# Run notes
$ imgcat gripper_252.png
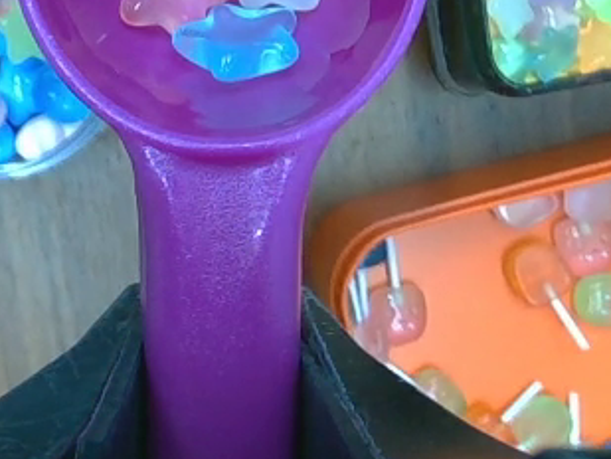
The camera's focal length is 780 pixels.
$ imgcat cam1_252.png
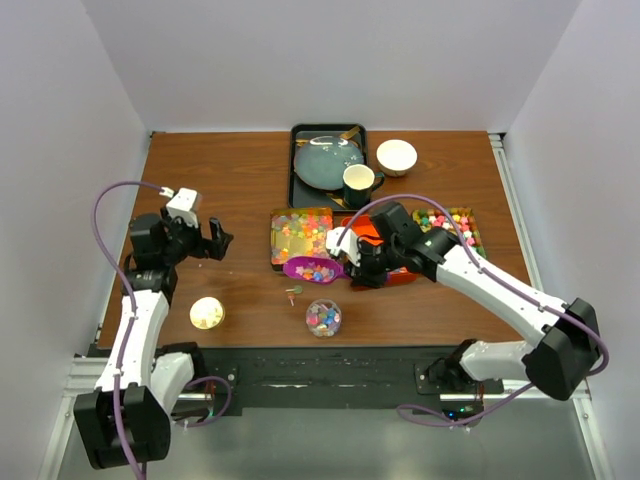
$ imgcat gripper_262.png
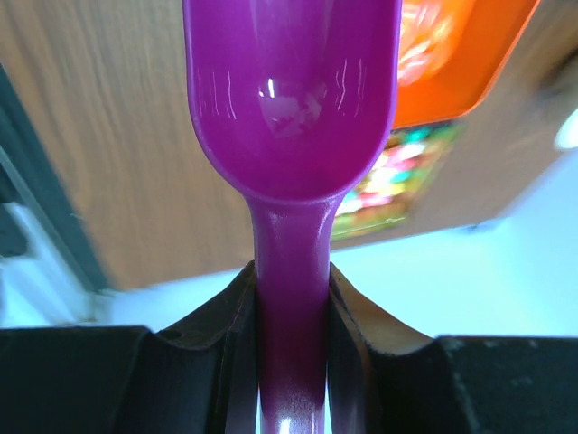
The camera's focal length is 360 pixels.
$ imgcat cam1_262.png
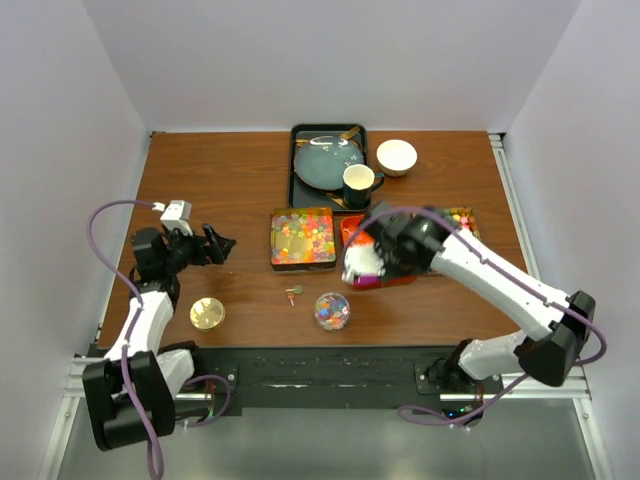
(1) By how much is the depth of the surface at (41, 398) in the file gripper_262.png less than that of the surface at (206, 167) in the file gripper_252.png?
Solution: 7.1 centimetres
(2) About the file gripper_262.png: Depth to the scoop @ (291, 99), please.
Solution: 10.8 centimetres
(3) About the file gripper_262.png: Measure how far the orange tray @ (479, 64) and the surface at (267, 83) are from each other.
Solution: 25.8 centimetres
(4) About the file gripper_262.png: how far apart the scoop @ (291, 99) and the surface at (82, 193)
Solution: 29.0 centimetres
